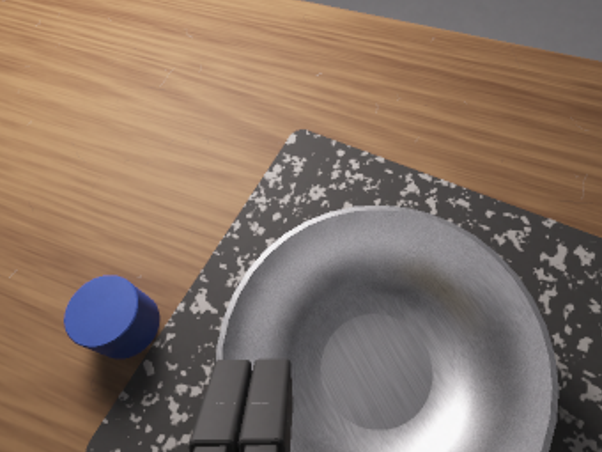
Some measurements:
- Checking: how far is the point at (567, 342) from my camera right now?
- Roughly 26.2 cm.
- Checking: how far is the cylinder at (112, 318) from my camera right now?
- Roughly 26.4 cm.
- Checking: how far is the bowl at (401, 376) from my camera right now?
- Roughly 26.0 cm.
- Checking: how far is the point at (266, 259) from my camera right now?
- Roughly 24.9 cm.
